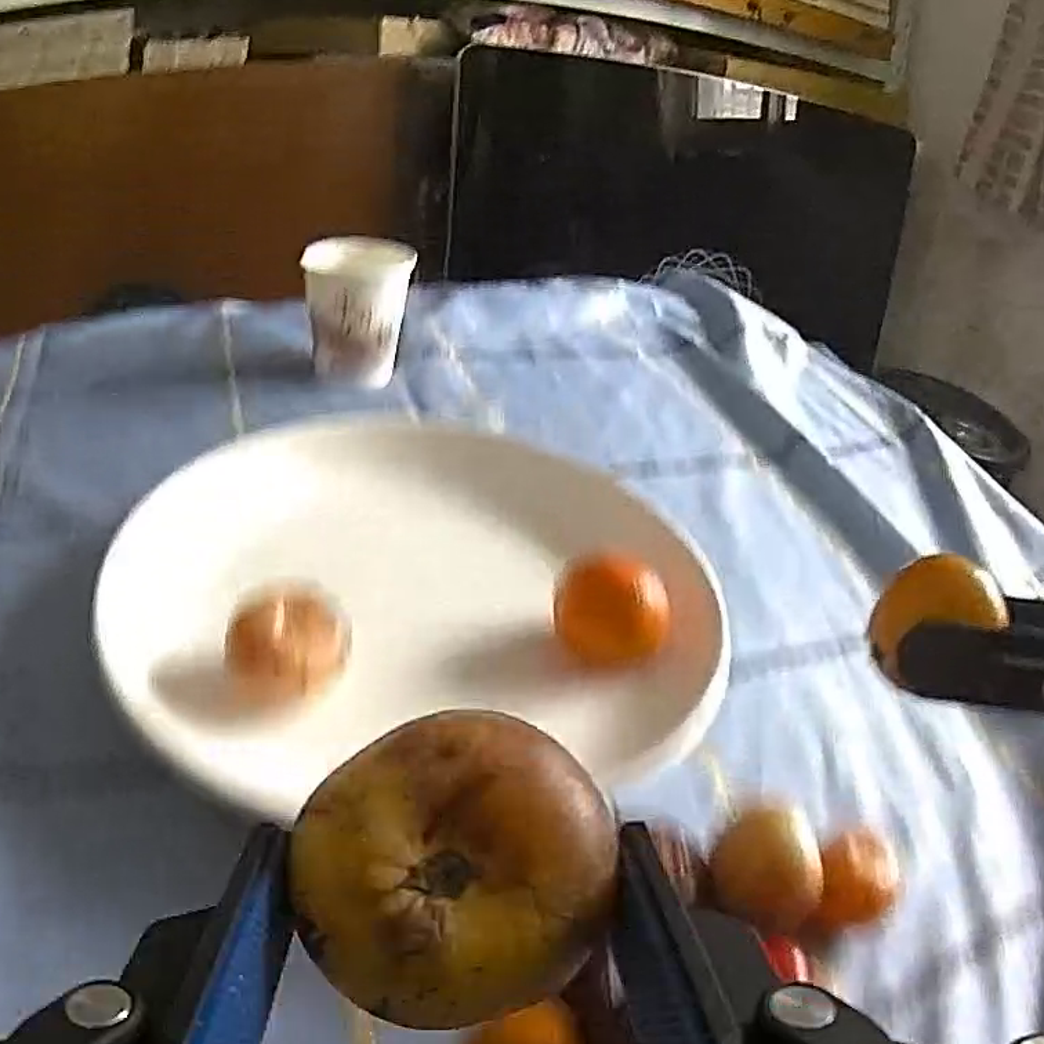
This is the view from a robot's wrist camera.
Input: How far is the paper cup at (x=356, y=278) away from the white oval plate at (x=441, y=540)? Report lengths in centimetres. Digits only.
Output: 19.6
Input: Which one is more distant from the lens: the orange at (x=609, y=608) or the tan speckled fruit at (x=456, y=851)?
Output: orange
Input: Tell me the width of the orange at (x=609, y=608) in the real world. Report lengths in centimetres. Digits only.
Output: 4.6
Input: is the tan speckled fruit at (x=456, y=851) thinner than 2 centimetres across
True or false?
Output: False.
